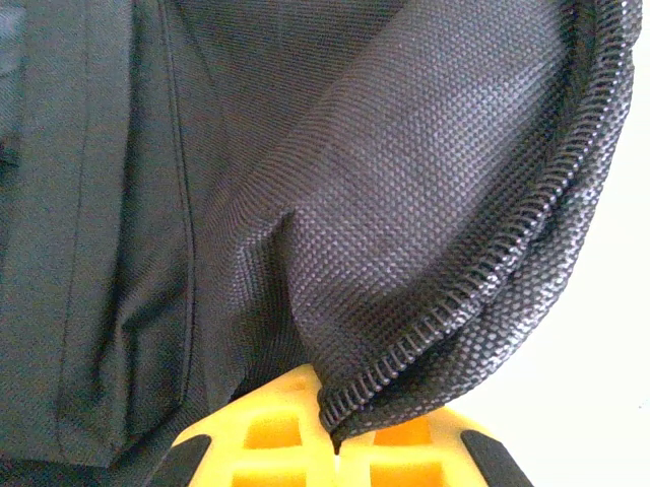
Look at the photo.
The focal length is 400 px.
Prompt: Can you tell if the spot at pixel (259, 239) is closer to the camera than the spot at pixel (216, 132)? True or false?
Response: true

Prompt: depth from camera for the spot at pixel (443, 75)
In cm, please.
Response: 6.6 cm

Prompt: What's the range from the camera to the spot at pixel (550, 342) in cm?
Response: 32.0 cm

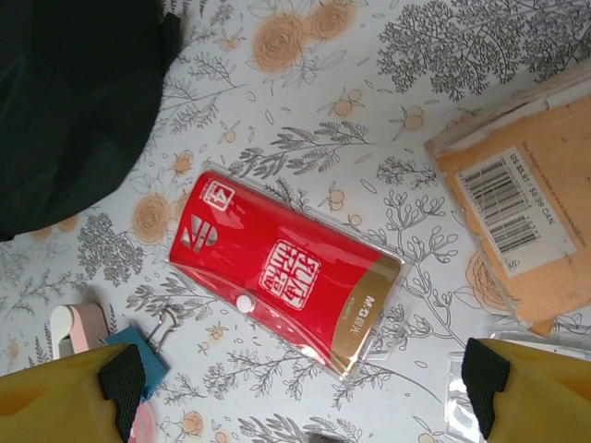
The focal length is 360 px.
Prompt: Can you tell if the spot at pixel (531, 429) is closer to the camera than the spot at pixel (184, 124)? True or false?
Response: true

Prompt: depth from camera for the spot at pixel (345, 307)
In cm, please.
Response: 21.9 cm

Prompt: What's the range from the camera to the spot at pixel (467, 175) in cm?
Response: 18.2 cm

